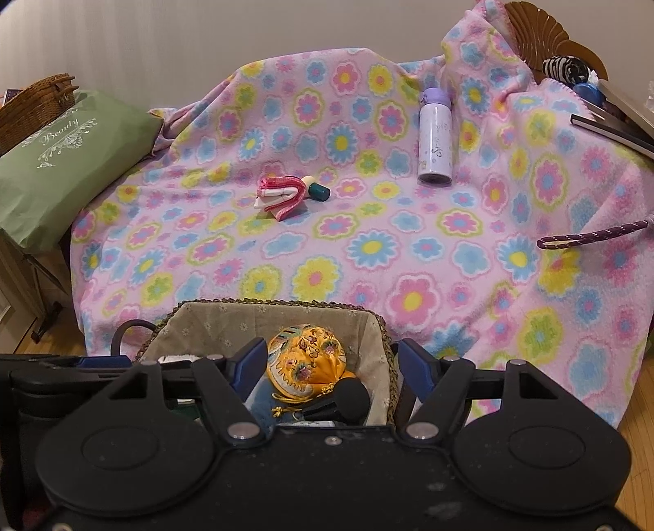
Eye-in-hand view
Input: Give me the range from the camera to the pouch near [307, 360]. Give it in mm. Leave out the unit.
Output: 260
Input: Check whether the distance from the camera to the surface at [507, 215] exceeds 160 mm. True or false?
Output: True
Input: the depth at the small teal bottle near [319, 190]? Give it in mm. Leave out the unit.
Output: 505
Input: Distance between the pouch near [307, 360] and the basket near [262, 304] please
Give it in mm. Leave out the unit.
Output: 89
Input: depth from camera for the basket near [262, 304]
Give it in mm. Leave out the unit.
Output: 318
